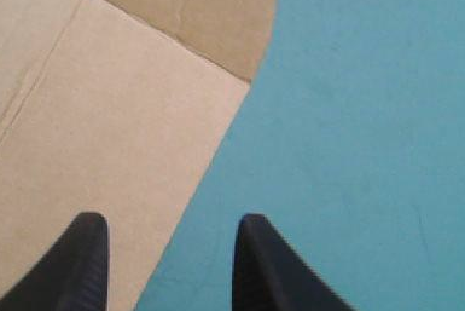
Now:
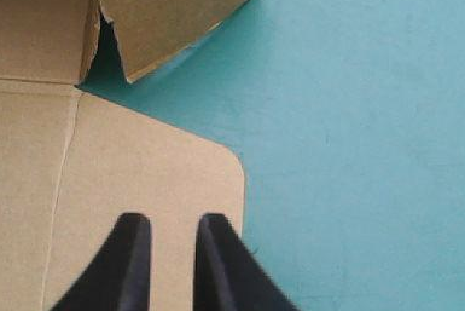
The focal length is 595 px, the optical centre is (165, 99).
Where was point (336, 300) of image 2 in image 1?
[198, 286]
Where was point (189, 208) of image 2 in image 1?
[81, 175]
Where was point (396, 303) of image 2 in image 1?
hidden
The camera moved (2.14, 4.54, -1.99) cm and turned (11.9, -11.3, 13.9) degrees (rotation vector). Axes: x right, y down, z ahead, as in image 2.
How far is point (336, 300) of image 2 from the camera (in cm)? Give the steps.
Match in image 1: (198, 286)
Lens distortion: small
Corrected for the turn = (198, 286) rotated by (-11.9, 11.3, -13.9) degrees = (394, 413)
Disparity in y = 413 - 300 = 113 px
Pixels from centre = 413 - 99 = 314 px
Depth = (focal length * move down - pixels from centre * move ahead) / disparity = (595 * 4.54 - 314 * (-1.99)) / 113 = (2701.3 - (-624.86)) / 113 = 3326.16 / 113 = 29.4 cm
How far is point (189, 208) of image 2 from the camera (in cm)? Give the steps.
Match in image 1: (81, 175)
Lens distortion: small
Corrected for the turn = (81, 175) rotated by (-11.9, 11.3, -13.9) degrees = (234, 309)
Disparity in y = 309 - 208 = 101 px
Pixels from centre = 309 - 99 = 210 px
Depth = (focal length * move down - pixels from centre * move ahead) / disparity = (595 * 4.54 - 210 * (-1.99)) / 101 = (2701.3 - (-417.9)) / 101 = 3119.2 / 101 = 30.9 cm
